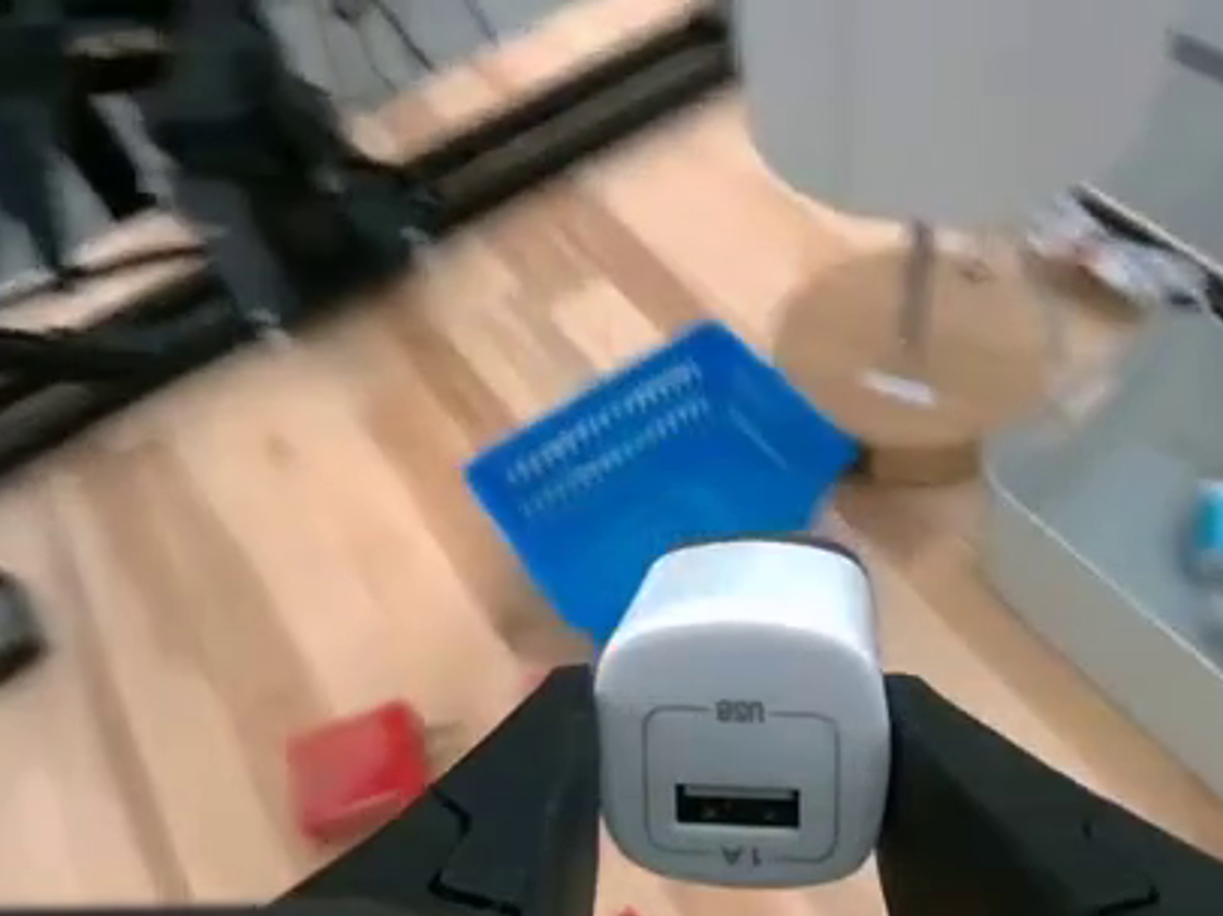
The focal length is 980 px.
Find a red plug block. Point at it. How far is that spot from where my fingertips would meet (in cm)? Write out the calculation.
Where the fingertips would meet: at (739, 714), depth ≈ 10.9 cm
Red plug block: at (356, 757), depth ≈ 43.3 cm
Forward = object depth − fingertip depth = 43.3 − 10.9 = 32.4 cm
Right of the fingertips ≈ -13.8 cm
Down from the fingertips ≈ 7.5 cm
Straight-line distance = √(forward² + right² + down²) = √(32.4² + (-13.8)² + 7.5²) = 36.0 cm
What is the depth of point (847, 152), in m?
0.341
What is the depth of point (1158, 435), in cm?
47.9
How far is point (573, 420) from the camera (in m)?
0.489
